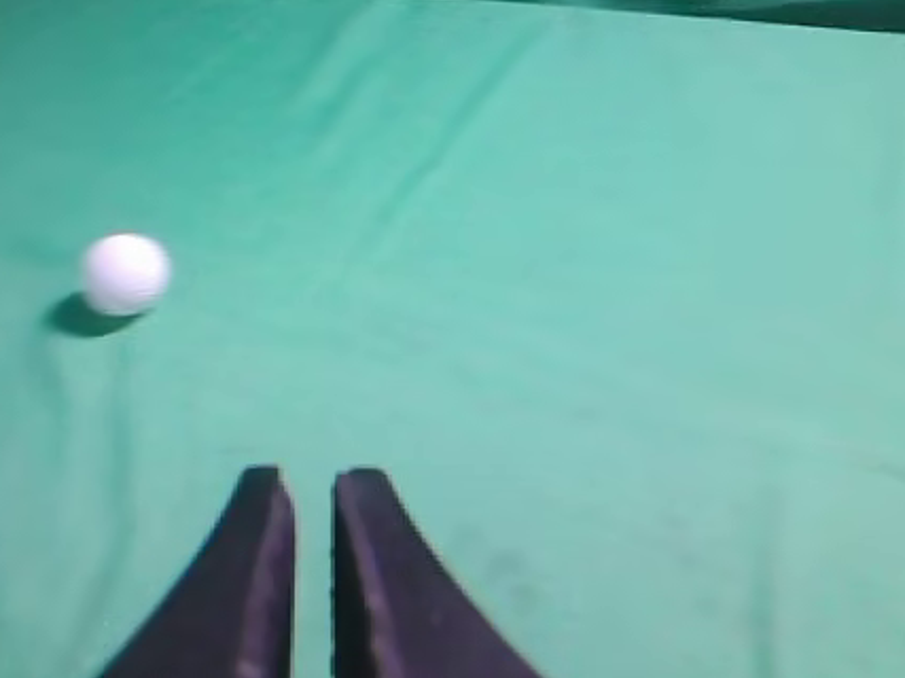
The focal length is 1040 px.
30 millimetres wide hole, the ball at (126, 270) pass or not
True or false? False
What's the distance from my viewpoint to the ball at (126, 270)? Give it in millimetres. 500
